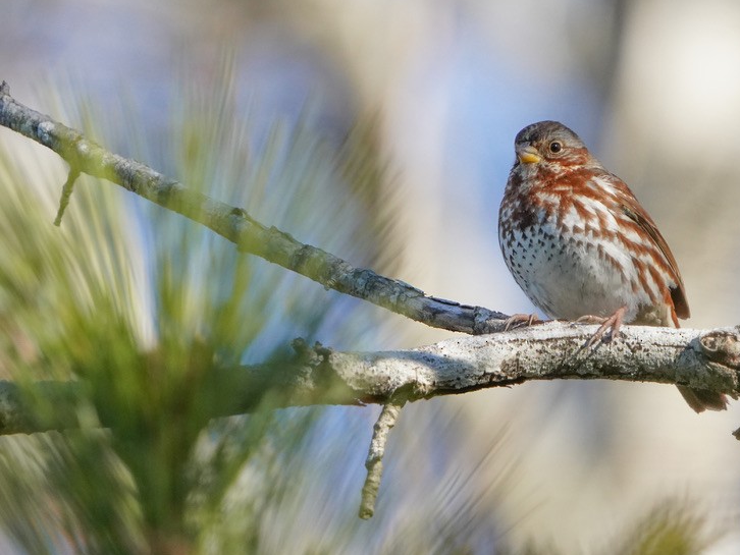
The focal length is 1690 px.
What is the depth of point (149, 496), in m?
0.37
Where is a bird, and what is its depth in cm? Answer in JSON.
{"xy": [588, 243], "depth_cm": 71.1}
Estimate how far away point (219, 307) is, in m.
0.38
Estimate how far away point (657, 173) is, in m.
1.02
